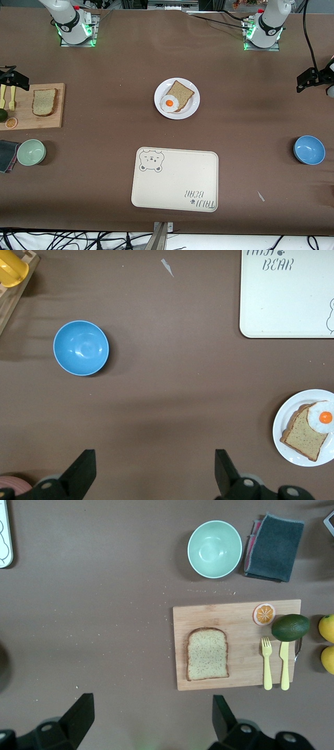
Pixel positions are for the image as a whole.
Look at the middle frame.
> Please report the distance between the fingertips and the glossy blue bowl near (81, 348). In m, please. Leave out the unit.
0.446
